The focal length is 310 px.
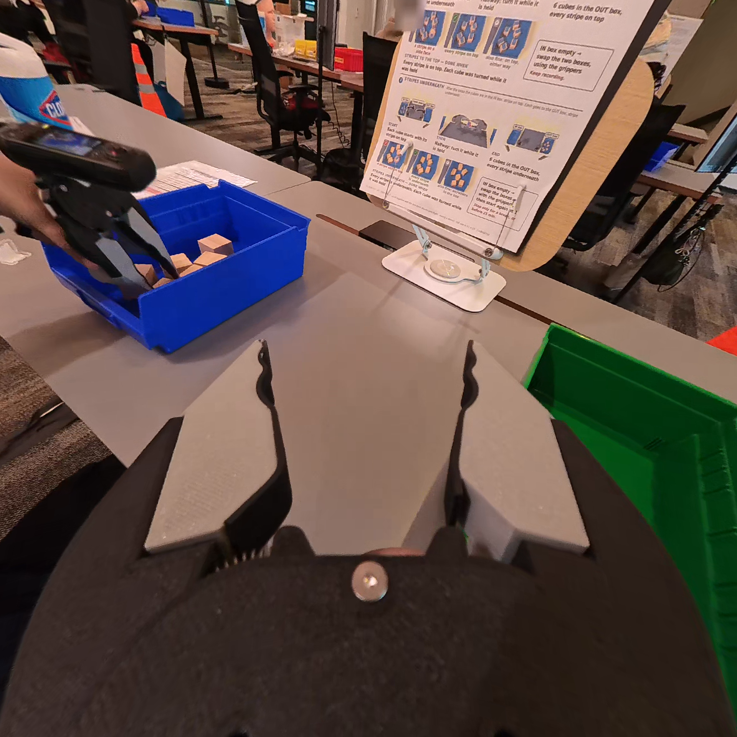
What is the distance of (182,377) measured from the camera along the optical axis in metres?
0.39

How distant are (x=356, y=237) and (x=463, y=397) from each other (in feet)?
2.14

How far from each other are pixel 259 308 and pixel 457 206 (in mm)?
341

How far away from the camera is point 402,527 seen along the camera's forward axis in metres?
0.31

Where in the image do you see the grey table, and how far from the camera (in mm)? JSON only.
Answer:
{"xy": [359, 319], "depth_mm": 507}

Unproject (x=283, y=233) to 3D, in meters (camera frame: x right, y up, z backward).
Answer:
(-0.126, 0.200, -0.457)

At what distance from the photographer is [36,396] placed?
1154 millimetres

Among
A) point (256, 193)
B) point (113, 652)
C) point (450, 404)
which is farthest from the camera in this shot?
point (256, 193)

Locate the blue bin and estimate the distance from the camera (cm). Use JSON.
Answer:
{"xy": [223, 295], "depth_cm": 42.7}

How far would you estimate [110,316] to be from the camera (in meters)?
0.39

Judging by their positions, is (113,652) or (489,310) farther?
(489,310)

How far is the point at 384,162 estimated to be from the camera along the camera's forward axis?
50.2 cm

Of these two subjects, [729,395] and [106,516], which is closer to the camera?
[106,516]

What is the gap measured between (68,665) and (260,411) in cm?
5.6

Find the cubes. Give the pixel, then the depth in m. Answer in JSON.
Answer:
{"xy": [213, 245], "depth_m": 0.520}

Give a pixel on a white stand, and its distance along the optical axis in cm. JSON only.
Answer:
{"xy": [446, 275], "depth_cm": 61.1}

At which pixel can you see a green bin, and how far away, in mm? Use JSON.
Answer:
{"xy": [638, 418], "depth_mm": 393}

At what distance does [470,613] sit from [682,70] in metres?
7.22

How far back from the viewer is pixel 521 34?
1.200ft

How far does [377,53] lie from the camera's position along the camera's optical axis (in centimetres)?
169.7

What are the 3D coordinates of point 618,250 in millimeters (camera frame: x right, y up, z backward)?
(2181, 1035, -2701)

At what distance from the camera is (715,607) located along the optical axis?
0.25m
